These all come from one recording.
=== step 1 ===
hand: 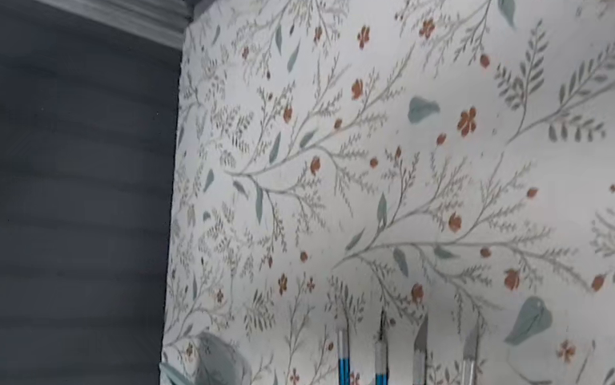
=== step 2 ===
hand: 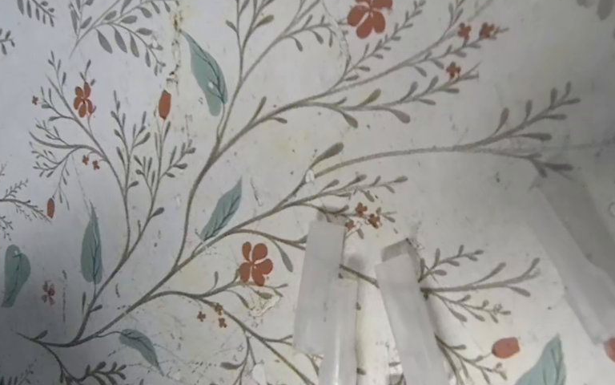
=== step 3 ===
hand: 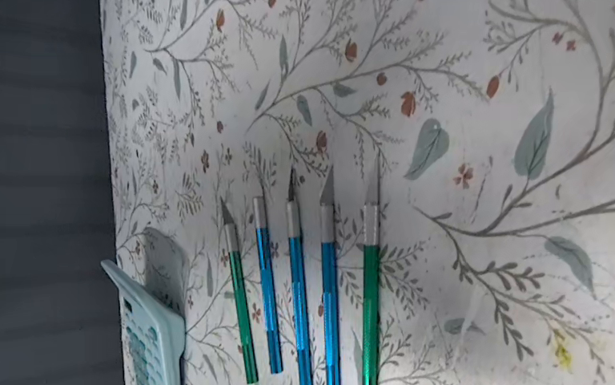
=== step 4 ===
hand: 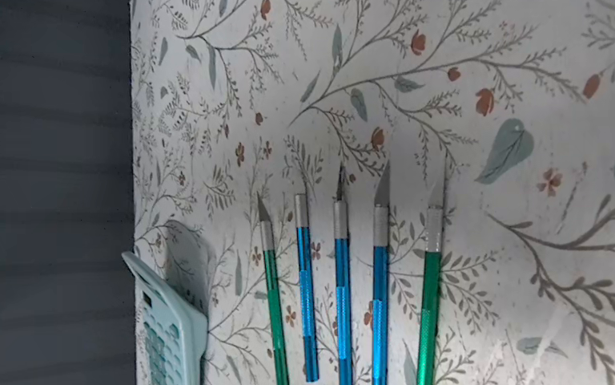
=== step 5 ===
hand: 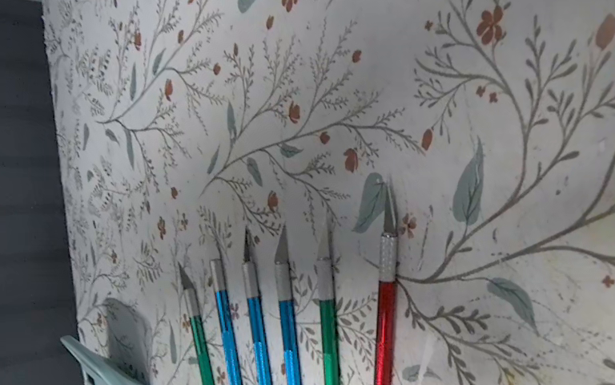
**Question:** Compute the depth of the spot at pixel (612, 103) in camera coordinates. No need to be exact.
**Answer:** It's about 163 millimeters away.

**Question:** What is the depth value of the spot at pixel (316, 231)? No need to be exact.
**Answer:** Close to 300 millimeters.

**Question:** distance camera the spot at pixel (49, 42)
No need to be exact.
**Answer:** It's 732 millimeters away.

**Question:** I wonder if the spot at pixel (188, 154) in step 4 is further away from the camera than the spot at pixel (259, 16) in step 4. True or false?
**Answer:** True

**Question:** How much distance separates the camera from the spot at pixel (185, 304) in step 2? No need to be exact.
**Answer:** 224 millimeters from the camera.

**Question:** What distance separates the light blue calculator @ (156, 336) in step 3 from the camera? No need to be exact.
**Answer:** The light blue calculator @ (156, 336) in step 3 sits about 512 millimeters away.

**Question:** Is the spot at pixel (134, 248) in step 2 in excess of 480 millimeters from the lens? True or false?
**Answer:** False

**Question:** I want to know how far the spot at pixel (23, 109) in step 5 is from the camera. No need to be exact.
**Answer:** That's 756 millimeters.

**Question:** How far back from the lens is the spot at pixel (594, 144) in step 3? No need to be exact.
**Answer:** 178 millimeters from the camera.

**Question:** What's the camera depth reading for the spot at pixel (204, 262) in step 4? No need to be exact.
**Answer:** About 509 millimeters from the camera.

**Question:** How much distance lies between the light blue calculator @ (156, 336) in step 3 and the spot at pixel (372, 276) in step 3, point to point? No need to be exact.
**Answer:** About 296 millimeters, straight-line.

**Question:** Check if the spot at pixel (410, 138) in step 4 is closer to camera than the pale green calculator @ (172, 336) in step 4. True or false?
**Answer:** True

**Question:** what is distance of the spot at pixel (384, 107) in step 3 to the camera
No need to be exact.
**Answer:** Approximately 279 millimeters.

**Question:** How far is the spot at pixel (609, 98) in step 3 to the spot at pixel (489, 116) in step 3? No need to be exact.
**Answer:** 54 millimeters

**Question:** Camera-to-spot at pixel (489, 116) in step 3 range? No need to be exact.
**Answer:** The spot at pixel (489, 116) in step 3 sits about 219 millimeters away.

